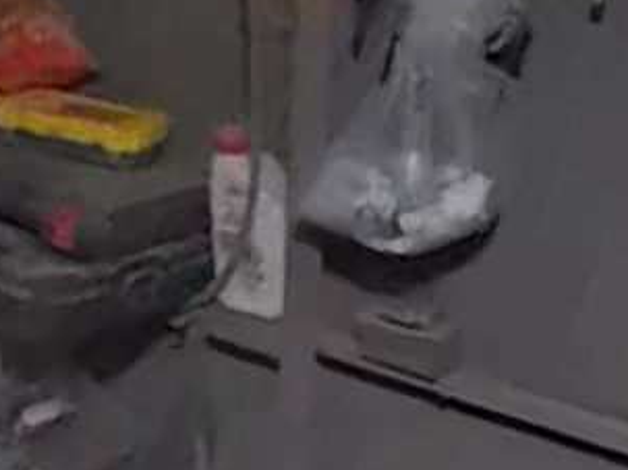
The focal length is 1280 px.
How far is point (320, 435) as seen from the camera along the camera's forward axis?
5.603 ft

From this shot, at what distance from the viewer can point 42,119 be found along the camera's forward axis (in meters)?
1.657

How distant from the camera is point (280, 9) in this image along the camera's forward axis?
1.532m

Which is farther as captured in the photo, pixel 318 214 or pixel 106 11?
pixel 106 11

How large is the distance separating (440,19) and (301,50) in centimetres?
27.7

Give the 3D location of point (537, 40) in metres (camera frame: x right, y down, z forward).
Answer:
(0.252, -0.219, 1.442)

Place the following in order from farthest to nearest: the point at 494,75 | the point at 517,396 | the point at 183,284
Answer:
the point at 183,284, the point at 517,396, the point at 494,75

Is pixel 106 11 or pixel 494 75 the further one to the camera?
pixel 106 11

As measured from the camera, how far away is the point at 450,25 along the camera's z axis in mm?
1293

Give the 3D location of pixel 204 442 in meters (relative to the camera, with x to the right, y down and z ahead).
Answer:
(-0.152, 0.288, 1.783)

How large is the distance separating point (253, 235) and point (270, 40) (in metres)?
0.235

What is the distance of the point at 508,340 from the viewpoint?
1536 mm

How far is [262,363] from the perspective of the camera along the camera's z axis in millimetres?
1701

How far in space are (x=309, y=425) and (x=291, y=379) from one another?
7.0 cm

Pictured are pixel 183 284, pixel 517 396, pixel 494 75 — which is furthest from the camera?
pixel 183 284

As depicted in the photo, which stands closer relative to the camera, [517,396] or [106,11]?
[517,396]

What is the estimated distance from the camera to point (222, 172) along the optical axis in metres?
1.529

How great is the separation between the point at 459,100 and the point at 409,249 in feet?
0.622

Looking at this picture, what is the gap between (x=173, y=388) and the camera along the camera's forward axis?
1.762 m

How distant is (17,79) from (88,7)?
142 mm

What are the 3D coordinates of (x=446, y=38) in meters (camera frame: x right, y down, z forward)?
(0.134, -0.198, 1.296)

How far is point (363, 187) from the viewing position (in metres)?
1.458

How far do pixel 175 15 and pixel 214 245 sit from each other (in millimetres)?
289
